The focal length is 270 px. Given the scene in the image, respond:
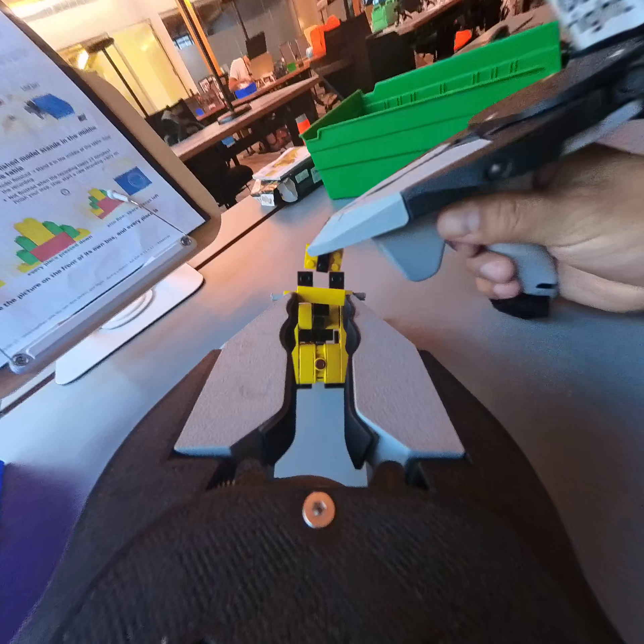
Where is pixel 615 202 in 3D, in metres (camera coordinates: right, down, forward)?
(0.129, -0.053, 0.119)

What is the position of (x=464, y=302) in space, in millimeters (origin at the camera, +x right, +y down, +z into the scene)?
(117, -16, 222)

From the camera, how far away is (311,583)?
4.2 cm

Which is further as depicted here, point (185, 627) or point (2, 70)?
point (2, 70)

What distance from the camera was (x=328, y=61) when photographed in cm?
364.3

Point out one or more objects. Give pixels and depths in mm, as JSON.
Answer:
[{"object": "yellow-black model", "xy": [320, 345], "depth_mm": 148}]

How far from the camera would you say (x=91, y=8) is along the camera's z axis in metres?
4.54

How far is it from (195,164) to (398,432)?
2.01 m

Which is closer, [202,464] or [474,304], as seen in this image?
[202,464]

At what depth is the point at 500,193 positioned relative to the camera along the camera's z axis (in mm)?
129

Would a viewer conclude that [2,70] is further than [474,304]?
Yes

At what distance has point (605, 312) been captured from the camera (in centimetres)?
17.9

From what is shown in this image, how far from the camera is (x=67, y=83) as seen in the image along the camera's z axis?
298 millimetres

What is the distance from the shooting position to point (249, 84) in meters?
3.75

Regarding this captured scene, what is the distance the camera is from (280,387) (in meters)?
0.08

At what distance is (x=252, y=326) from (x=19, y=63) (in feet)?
1.43

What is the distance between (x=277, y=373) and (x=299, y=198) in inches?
19.03

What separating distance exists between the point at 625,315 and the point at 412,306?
0.436 ft
